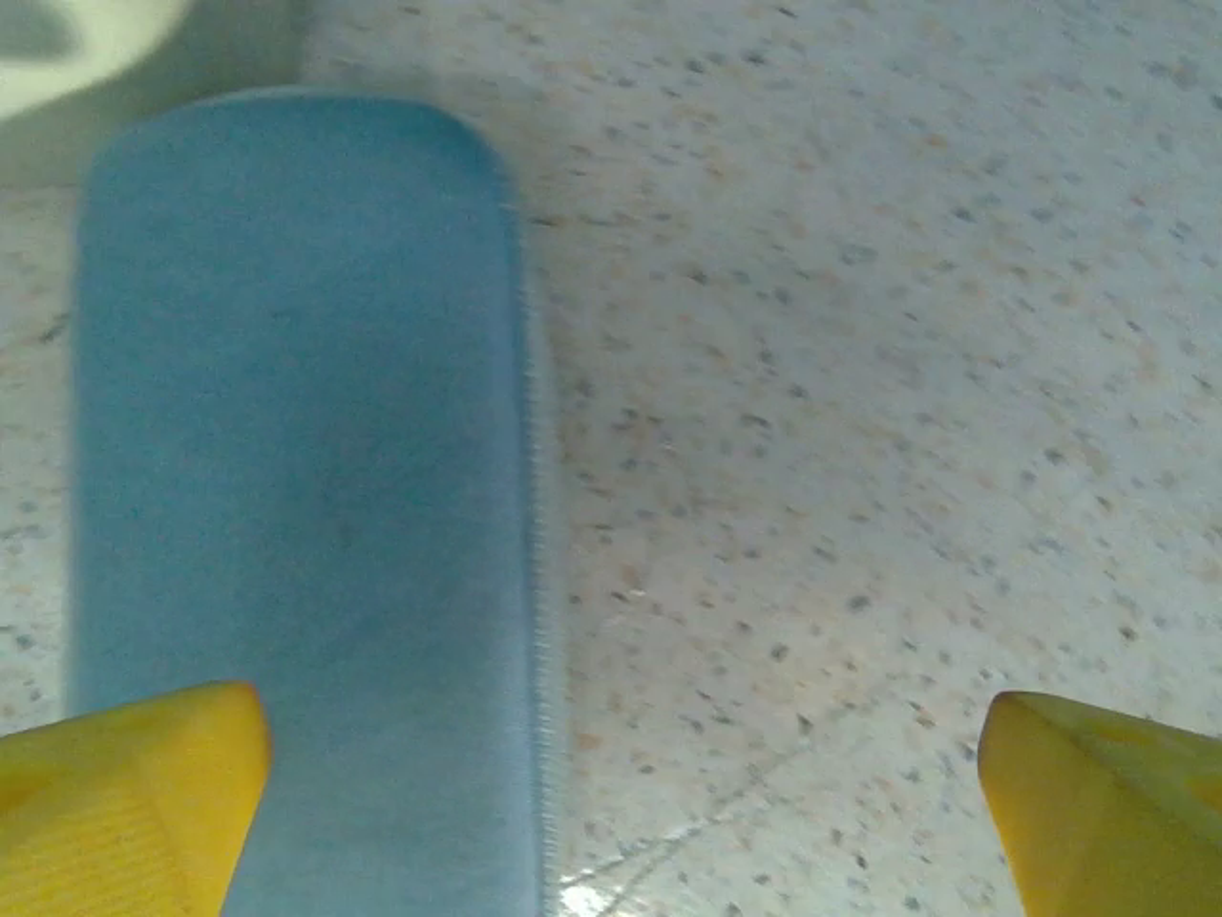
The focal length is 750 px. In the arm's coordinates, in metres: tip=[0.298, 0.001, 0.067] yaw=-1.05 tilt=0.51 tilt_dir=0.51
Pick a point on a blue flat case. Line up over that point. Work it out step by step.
Blue flat case: at (287, 497)
Where the gripper would land: (620, 637)
Error right in the picture ≈ -0.052 m
Error up in the picture ≈ 0.028 m
Picture right, in the arm's axes = (cos(yaw), sin(yaw)) = (cos(-1.05), sin(-1.05)) = (0.498, -0.867)
Picture up, in the arm's axes = (-sin(yaw), cos(yaw)) = (0.867, 0.498)
Move = error right × picture right + error up × picture up = -0.052 × (0.498, -0.867) + 0.028 × (0.867, 0.498) = (-0.002, 0.059) m
Target = tip + move = (0.298, 0.001) + (-0.002, 0.059) = (0.296, 0.060) m
Distance to move = √((-0.002)² + 0.059²) = 0.059 m
Lined up to begin with (within 0.02 m)? 0.059 ≥ 0.02, so no
